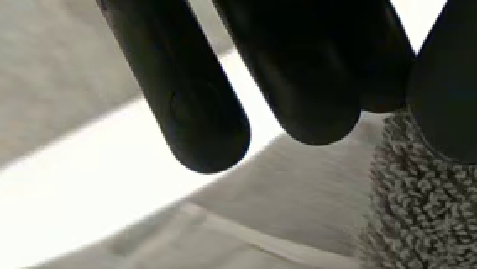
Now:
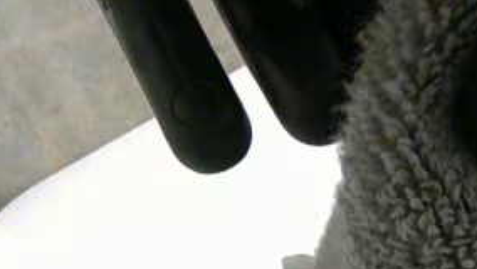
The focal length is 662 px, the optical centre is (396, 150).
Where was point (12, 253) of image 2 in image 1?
out of view
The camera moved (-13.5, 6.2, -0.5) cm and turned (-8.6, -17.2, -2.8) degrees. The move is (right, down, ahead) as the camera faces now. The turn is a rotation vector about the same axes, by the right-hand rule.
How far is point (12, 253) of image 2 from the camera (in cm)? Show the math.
In image 1: out of view, so can't triangulate
Estimated depth ≈ 56.6 cm
